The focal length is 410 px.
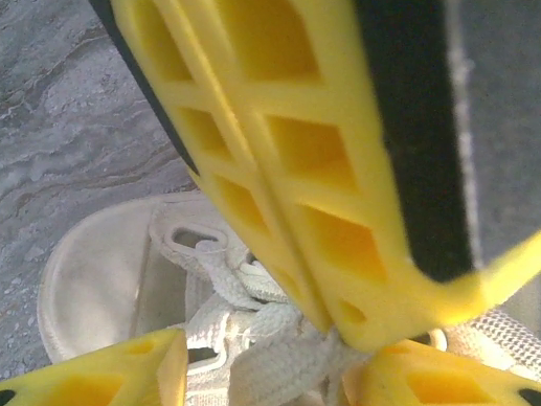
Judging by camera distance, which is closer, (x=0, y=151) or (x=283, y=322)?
(x=283, y=322)

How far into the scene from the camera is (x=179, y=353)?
86 millimetres

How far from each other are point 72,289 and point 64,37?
0.205 metres

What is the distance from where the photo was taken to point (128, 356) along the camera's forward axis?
76 mm

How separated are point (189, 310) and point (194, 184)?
0.091m

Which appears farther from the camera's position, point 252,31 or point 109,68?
point 109,68

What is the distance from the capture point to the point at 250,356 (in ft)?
0.263

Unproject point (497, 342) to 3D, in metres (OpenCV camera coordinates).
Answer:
(0.050, 0.031, 0.092)

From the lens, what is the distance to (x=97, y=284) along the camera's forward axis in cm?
13.9

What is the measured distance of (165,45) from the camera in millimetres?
51

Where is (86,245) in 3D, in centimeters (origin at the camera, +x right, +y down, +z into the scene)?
(-6.6, 1.5, 14.5)

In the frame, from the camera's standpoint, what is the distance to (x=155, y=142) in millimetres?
223

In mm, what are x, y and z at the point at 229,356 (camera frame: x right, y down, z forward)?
(-12, 45, 120)

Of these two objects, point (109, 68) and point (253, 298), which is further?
point (109, 68)

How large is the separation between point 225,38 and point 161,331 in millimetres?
69

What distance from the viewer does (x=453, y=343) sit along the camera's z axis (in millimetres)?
91

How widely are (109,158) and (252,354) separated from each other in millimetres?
177

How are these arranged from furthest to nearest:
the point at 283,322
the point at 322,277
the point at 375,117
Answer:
1. the point at 283,322
2. the point at 322,277
3. the point at 375,117

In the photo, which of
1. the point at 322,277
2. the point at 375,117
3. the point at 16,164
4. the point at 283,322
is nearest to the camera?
the point at 375,117

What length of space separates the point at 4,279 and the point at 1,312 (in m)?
0.016

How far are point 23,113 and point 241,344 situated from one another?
0.218 meters

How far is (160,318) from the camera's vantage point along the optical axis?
0.134m

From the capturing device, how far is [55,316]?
0.137 metres
